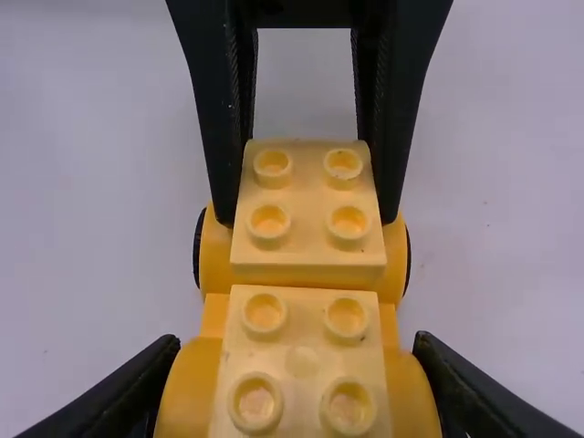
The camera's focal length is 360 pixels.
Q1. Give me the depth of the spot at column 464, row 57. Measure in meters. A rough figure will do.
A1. It's about 0.22 metres away.

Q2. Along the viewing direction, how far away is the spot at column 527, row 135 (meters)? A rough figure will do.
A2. Looks like 0.18 metres.

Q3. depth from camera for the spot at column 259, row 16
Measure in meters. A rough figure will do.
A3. Looks like 0.12 metres.

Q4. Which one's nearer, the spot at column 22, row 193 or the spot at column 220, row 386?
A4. The spot at column 220, row 386 is closer.

